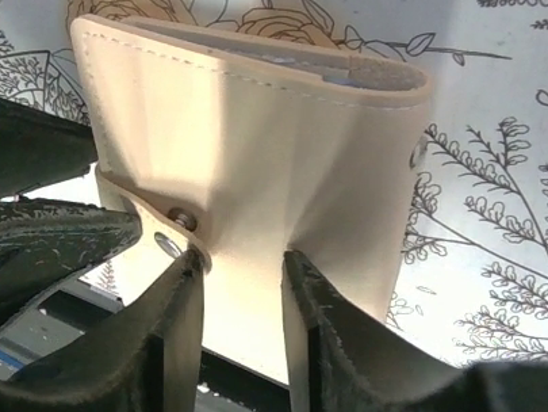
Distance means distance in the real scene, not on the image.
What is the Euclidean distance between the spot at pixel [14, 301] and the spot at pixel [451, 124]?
The distance is about 0.110 m.
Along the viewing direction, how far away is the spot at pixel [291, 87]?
0.112 m.
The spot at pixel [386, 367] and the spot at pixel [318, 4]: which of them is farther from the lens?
Farther: the spot at pixel [318, 4]
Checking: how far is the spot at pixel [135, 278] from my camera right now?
I'd estimate 0.178 m.
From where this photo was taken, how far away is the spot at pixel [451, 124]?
Looks like 0.122 m.
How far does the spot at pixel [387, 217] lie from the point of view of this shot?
Maybe 0.127 m.
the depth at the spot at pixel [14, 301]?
Depth: 0.141 m.
